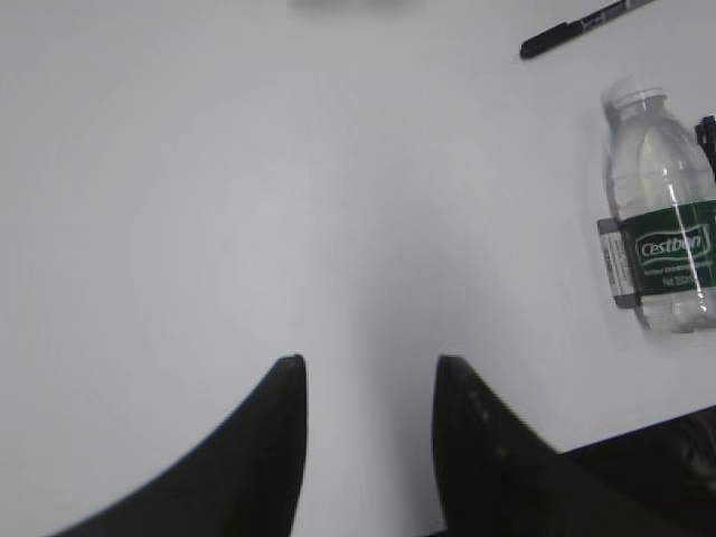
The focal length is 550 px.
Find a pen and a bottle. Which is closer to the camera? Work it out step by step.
Pen: at (563, 33), depth: about 40.9 cm
Bottle: at (660, 176), depth: about 35.3 cm
Depths: 35.3 < 40.9
Answer: bottle
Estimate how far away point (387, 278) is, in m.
0.394
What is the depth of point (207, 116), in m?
0.411
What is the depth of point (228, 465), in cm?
7.7
